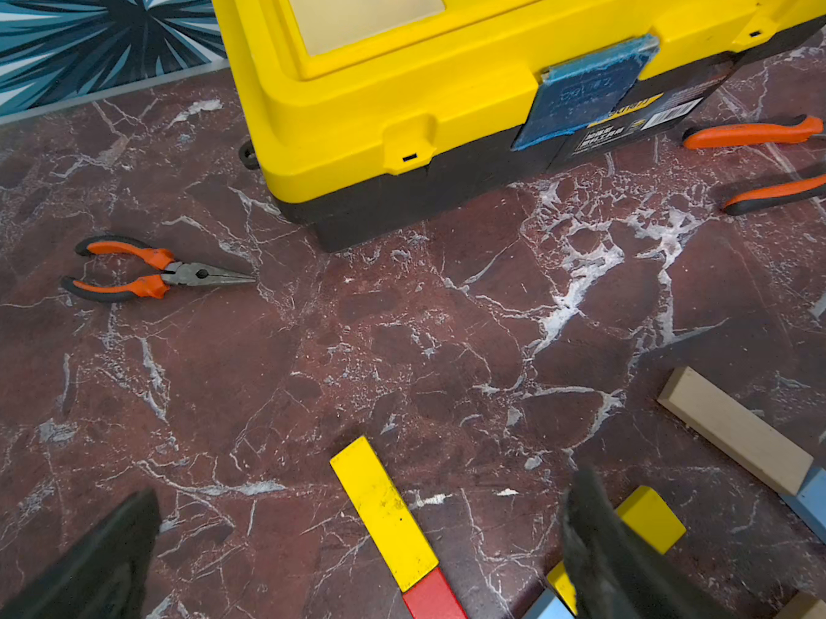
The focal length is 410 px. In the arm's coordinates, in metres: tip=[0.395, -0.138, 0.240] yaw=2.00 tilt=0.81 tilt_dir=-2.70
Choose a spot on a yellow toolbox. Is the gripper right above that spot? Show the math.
Yellow toolbox: pixel (453, 48)
Spot straight below the gripper: (363, 455)
Gap right in the picture ≈ 0.044 m
Gap up in the picture ≈ 0.166 m
Picture right, in the arm's axes = (cos(yaw), sin(yaw)) = (cos(2.00), sin(2.00)) = (-0.416, 0.909)
Picture up, in the arm's axes = (-sin(yaw), cos(yaw)) = (-0.909, -0.416)
Move = gap right * picture right + gap up * picture up = 0.044 * (-0.416, 0.909) + 0.166 * (-0.909, -0.416) = (-0.169, -0.029) m
Goal = tip + move = (0.395, -0.138) + (-0.169, -0.029) = (0.226, -0.167) m
Length of the move = sqrt((-0.169)^2 + (-0.029)^2) = 0.171 m
Lined up (within 0.02 m)? 0.171 >= 0.02, so no
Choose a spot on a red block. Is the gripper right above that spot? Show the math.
Red block: pixel (433, 605)
Spot straight below the gripper: (363, 455)
Gap right in the picture ≈ 0.044 m
Gap up in the picture ≈ -0.084 m
Picture right, in the arm's axes = (cos(yaw), sin(yaw)) = (cos(2.00), sin(2.00)) = (-0.416, 0.909)
Picture up, in the arm's axes = (-sin(yaw), cos(yaw)) = (-0.909, -0.416)
Move = gap right * picture right + gap up * picture up = 0.044 * (-0.416, 0.909) + (-0.084) * (-0.909, -0.416) = (0.058, 0.075) m
Goal = tip + move = (0.395, -0.138) + (0.058, 0.075) = (0.453, -0.063) m
Length of the move = sqrt(0.058^2 + 0.075^2) = 0.095 m
Lined up (within 0.02 m)? 0.095 >= 0.02, so no
